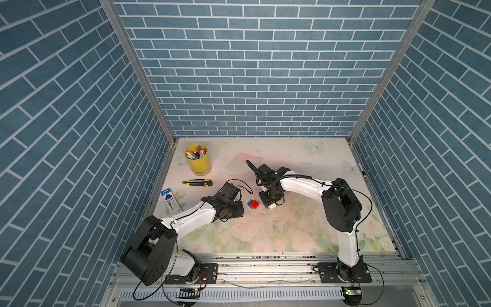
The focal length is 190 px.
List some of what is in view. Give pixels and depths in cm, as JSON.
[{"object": "aluminium mounting rail", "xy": [246, 269], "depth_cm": 76.8}, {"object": "yellow pen cup", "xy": [197, 154], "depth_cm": 101.0}, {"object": "yellow black utility knife", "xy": [206, 182], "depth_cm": 100.9}]
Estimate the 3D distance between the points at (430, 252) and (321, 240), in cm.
39.4
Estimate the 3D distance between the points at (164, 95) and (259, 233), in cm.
86.6
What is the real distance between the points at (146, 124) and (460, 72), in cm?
129.6
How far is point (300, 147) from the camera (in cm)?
120.4
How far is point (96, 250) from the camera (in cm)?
66.4
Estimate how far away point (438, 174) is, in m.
0.682
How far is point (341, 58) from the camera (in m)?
0.877
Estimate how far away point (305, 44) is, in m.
0.826
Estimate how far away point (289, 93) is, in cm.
101.4
